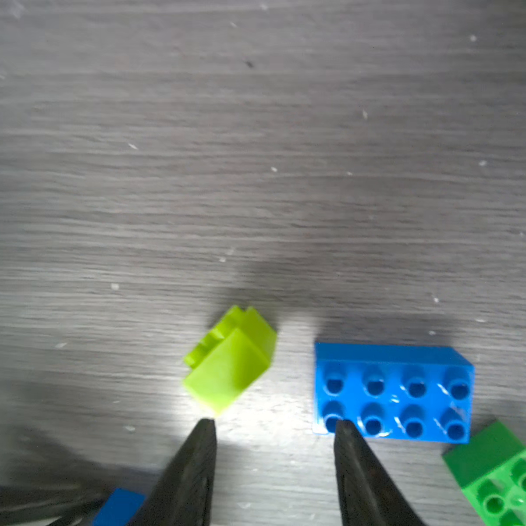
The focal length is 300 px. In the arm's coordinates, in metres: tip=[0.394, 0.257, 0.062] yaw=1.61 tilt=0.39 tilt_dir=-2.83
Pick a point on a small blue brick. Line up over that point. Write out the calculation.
Small blue brick: at (398, 389)
Going straight down, the gripper lands at: (296, 368)
Gap right in the image ≈ 0.042 m
Gap up in the image ≈ 0.002 m
Image right, in the arm's axes = (cos(yaw), sin(yaw)) = (cos(1.61), sin(1.61)) = (-0.039, 0.999)
Image up, in the arm's axes = (-sin(yaw), cos(yaw)) = (-0.999, -0.039)
Move = gap right × image right + gap up × image up = 0.042 × (-0.039, 0.999) + 0.002 × (-0.999, -0.039) = (-0.004, 0.042) m
Target = tip + move = (0.394, 0.257) + (-0.004, 0.042) = (0.390, 0.299) m
Distance to move = √((-0.004)² + 0.042²) = 0.042 m
Lined up before the move (within 0.02 m)? 0.042 ≥ 0.02, so no
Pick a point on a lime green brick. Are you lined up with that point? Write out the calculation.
Lime green brick: at (232, 355)
Going straight down, the gripper lands at: (296, 368)
Gap right in the image ≈ -0.024 m
Gap up in the image ≈ 0.015 m
Image right, in the arm's axes = (cos(yaw), sin(yaw)) = (cos(1.61), sin(1.61)) = (-0.039, 0.999)
Image up, in the arm's axes = (-sin(yaw), cos(yaw)) = (-0.999, -0.039)
Move = gap right × image right + gap up × image up = -0.024 × (-0.039, 0.999) + 0.015 × (-0.999, -0.039) = (-0.014, -0.025) m
Target = tip + move = (0.394, 0.257) + (-0.014, -0.025) = (0.380, 0.232) m
Distance to move = √((-0.014)² + (-0.025)²) = 0.029 m
Lined up (within 0.02 m)? 0.029 ≥ 0.02, so no
